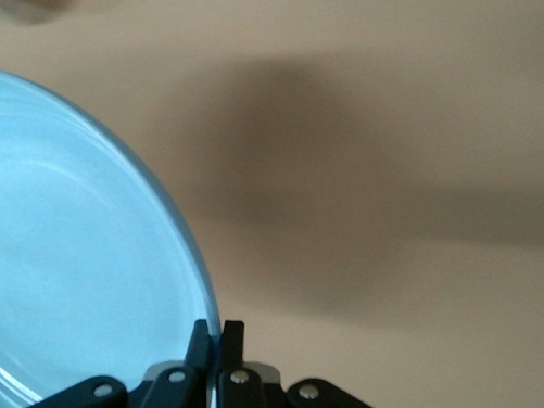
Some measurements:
**Quick one: the blue plate at (29, 246) or the point at (270, 188), which is farther out from the camera?
[A] the point at (270, 188)
[B] the blue plate at (29, 246)**
A

**Guess how far the point at (469, 257) is from the lens.
[A] 2.8 in
[B] 1.4 in
[C] 11.3 in
[D] 5.6 in**
C

**Distance of the point at (233, 355) from the lens?
[A] 3.6 in
[B] 11.0 in
[C] 7.6 in
[D] 5.2 in**
D

**Guess how far the point at (219, 233) is from the lens.
[A] 25.6 in
[B] 13.9 in**
B

**From the point at (429, 152), how far is the point at (270, 188)?
[A] 2.4 in
[B] 4.4 in**
B

